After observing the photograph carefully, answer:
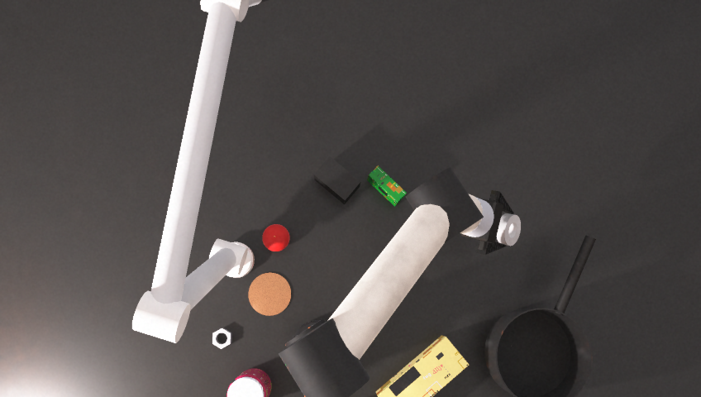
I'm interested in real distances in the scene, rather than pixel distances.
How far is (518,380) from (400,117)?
64.4 centimetres

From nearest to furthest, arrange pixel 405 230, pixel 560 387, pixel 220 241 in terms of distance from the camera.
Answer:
pixel 405 230
pixel 220 241
pixel 560 387

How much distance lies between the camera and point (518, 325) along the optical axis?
4.913 ft

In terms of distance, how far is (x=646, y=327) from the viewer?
4.948 ft

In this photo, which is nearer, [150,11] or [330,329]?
[330,329]

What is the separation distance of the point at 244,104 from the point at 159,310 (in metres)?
0.714

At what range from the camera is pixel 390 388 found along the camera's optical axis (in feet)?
4.630

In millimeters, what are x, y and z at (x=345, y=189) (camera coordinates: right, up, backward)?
(-10, 19, -1467)

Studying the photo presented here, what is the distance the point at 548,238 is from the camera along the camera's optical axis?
60.29 inches

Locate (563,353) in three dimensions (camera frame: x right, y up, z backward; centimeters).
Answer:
(47.0, -34.2, -149.1)

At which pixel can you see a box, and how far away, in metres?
(386, 185), 1.470 metres

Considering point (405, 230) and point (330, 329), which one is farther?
point (405, 230)

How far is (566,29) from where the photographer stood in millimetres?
1605

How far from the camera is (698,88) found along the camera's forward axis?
1592 millimetres

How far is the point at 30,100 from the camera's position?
154.6cm

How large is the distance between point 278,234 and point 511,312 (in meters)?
0.541

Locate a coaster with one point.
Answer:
(269, 294)

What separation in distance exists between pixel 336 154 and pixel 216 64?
1.787 feet

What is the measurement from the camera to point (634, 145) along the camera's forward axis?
1.568m
